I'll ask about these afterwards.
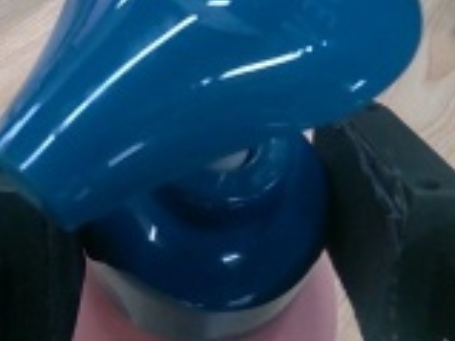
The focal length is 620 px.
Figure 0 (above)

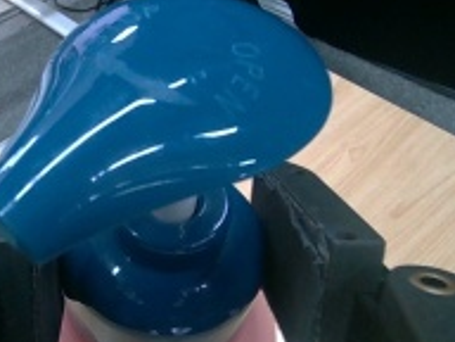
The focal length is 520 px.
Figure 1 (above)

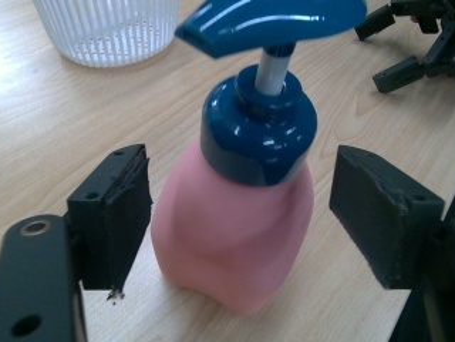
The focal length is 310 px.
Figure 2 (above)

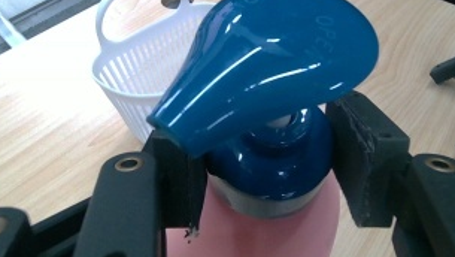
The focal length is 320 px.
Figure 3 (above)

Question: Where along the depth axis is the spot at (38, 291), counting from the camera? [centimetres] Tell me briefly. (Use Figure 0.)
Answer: It's about 7.8 centimetres away.

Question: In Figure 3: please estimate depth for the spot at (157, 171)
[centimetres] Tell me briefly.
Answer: Around 7.6 centimetres.

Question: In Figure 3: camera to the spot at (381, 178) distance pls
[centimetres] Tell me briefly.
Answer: I'd estimate 7.8 centimetres.

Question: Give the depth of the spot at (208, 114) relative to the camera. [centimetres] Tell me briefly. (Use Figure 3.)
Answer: The depth is 6.7 centimetres.

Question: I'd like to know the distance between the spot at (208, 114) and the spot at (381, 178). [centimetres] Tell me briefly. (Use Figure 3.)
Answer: It comes to 4.6 centimetres.

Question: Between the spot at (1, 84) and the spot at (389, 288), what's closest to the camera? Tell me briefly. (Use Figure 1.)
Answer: Going with the spot at (389, 288).

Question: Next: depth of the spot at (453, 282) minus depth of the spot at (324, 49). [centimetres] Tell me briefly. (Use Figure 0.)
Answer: By about 2.1 centimetres.

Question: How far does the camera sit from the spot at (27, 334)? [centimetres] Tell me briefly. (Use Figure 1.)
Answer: It's about 7.6 centimetres away.

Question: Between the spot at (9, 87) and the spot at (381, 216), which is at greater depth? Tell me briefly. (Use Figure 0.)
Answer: Looks like the spot at (9, 87).

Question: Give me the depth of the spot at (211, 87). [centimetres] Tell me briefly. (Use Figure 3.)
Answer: I'd say 6.5 centimetres.

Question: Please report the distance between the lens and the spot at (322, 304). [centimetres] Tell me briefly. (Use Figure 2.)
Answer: About 19.1 centimetres.

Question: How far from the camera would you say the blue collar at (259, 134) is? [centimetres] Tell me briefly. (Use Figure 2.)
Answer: Looks like 9.6 centimetres.

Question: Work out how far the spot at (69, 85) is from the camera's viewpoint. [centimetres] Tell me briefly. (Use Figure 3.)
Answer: About 39.3 centimetres.

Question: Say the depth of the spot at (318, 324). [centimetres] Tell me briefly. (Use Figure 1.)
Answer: Around 8.4 centimetres.

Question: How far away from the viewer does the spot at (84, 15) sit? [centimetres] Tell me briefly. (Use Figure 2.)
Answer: Roughly 24.7 centimetres from the viewpoint.

